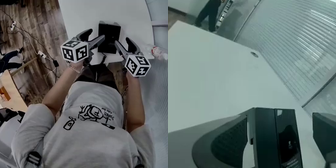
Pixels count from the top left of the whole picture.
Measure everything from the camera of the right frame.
**distance camera the spot at pixel (229, 86)
Answer in a sentence.**
The depth of the spot at pixel (229, 86) is 351 millimetres.

**Figure out whether the spot at pixel (235, 45) or the spot at pixel (322, 18) is nearer the camera. Answer in a sentence.**
In the comparison between the spot at pixel (322, 18) and the spot at pixel (235, 45), the closer to the camera is the spot at pixel (322, 18).

**How far does the spot at pixel (229, 86) sit from the spot at pixel (295, 55)? Answer in a sentence.**
Taking depth into account, the spot at pixel (295, 55) and the spot at pixel (229, 86) are 446 millimetres apart.

**Depth of the spot at pixel (302, 83) from the viewer? Answer in a sentence.**
The scene depth at the spot at pixel (302, 83) is 486 millimetres.

**Length of the straight line joining the spot at pixel (235, 45) and the spot at pixel (329, 13)? Answer in a sentence.**
The actual distance between the spot at pixel (235, 45) and the spot at pixel (329, 13) is close to 667 millimetres.

**Please tell me the depth of the spot at pixel (329, 13) as seen from the camera. Answer in a sentence.**
The depth of the spot at pixel (329, 13) is 326 millimetres.

